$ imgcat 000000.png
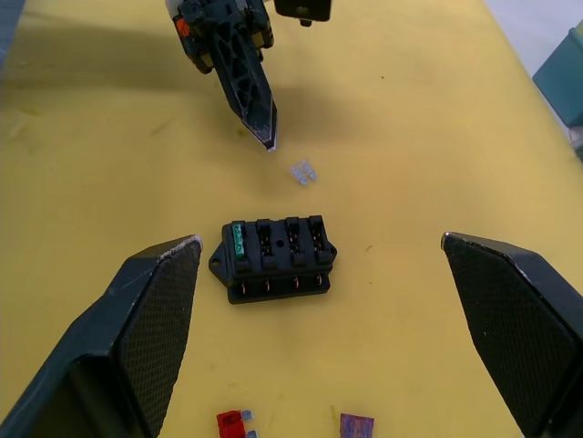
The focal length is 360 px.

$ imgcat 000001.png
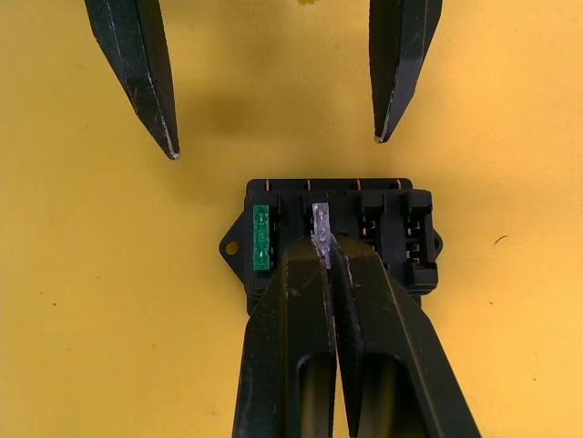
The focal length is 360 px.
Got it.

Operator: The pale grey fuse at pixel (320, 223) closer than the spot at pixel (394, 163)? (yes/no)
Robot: Yes.
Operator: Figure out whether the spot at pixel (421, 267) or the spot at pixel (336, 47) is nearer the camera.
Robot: The spot at pixel (421, 267).
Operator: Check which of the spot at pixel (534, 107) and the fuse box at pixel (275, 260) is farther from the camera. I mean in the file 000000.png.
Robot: Probably the spot at pixel (534, 107).
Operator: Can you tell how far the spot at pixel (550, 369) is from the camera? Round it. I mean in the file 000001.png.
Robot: It's 14 cm away.
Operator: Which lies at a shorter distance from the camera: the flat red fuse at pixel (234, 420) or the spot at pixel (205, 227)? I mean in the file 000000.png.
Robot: The flat red fuse at pixel (234, 420) is closer to the camera.
